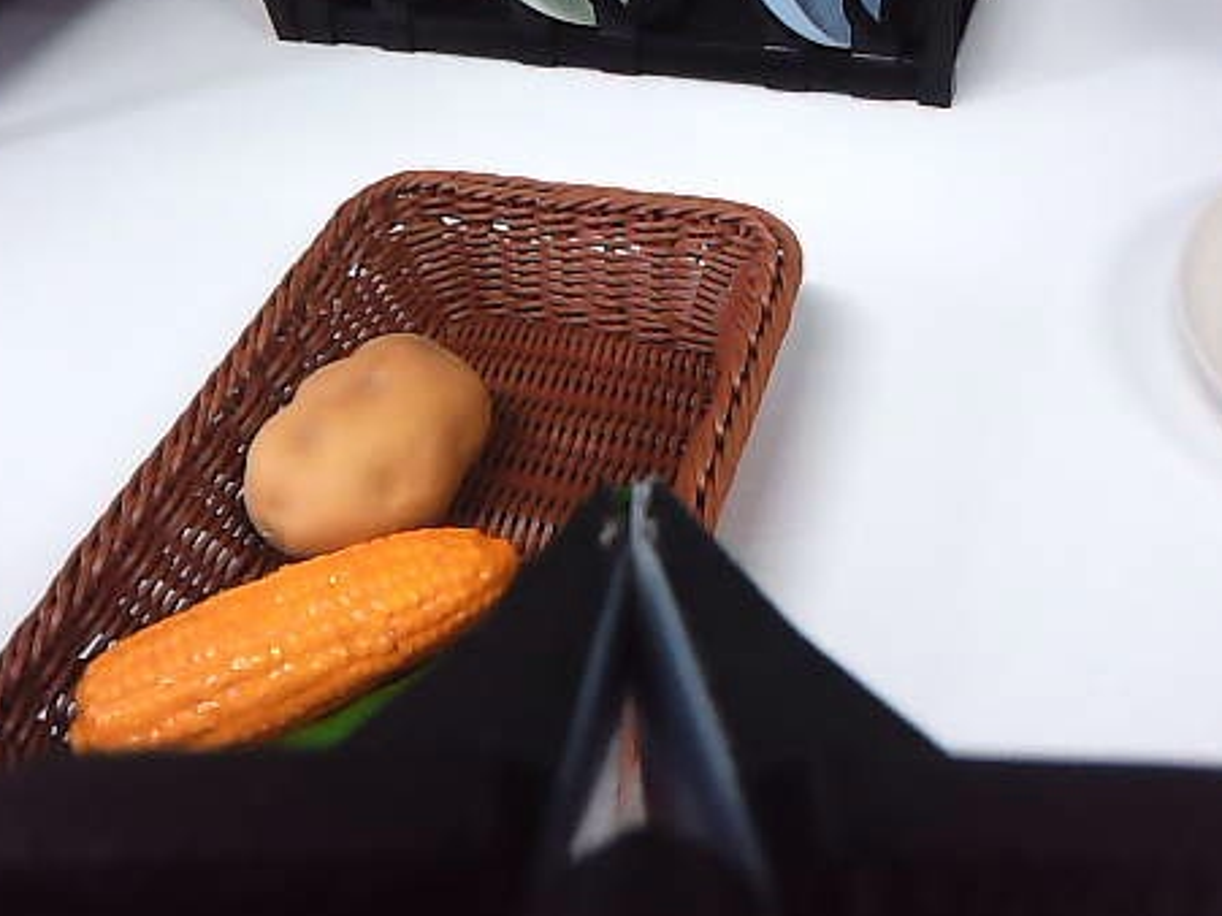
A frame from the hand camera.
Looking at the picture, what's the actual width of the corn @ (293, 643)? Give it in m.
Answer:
0.044 metres
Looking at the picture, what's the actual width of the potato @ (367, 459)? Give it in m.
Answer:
0.085 metres
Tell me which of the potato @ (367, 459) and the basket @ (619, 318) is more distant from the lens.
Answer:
the basket
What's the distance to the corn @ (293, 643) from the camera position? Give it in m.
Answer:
0.357 metres
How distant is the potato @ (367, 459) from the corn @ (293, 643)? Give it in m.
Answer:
0.060 metres
